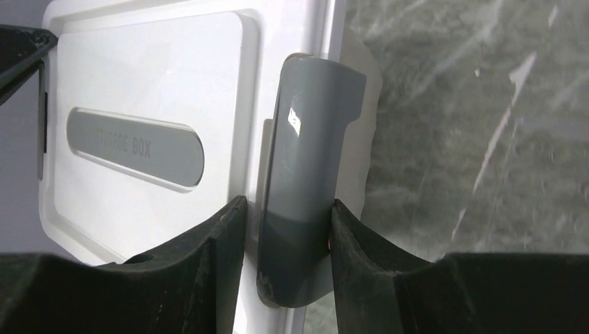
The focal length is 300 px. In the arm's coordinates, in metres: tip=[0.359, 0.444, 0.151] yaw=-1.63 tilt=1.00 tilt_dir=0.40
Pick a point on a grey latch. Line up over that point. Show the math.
Grey latch: at (321, 85)
Spot straight below the gripper: (288, 203)
Offset right in the image ≈ 0.030 m
Offset up in the image ≈ 0.050 m
Image right, in the arm's axes = (cos(yaw), sin(yaw)) = (cos(-1.63), sin(-1.63)) = (-0.059, -0.998)
Image up, in the arm's axes = (-sin(yaw), cos(yaw)) = (0.998, -0.059)
Move = offset right * image right + offset up * image up = 0.030 * (-0.059, -0.998) + 0.050 * (0.998, -0.059) = (0.048, -0.033) m
New position = tip + move = (0.359, 0.444) + (0.048, -0.033) = (0.407, 0.411) m
Length of the move = sqrt(0.048^2 + (-0.033)^2) = 0.058 m
Lined up before the move (within 0.02 m)? 0.058 >= 0.02, so no
